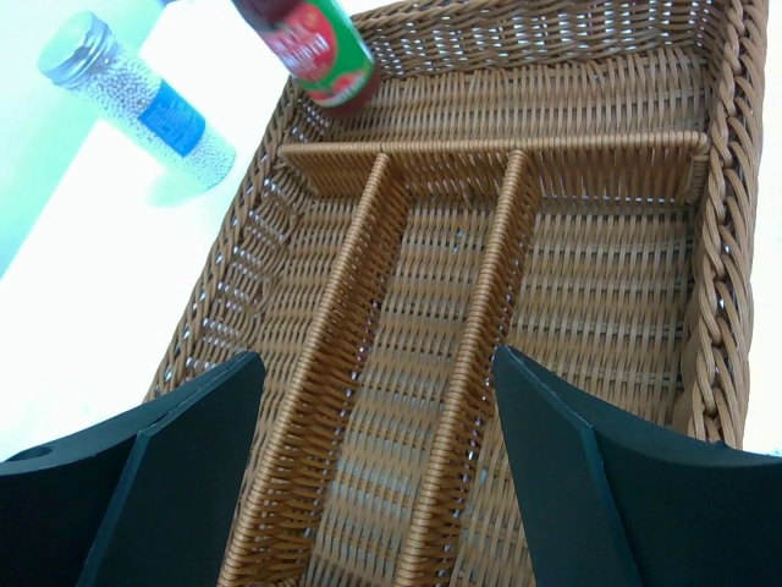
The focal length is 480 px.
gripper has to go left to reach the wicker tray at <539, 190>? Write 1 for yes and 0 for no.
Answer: 0
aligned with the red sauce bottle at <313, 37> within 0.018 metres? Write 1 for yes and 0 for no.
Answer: 0
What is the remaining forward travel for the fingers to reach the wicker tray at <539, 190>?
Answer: 0.146 metres more.
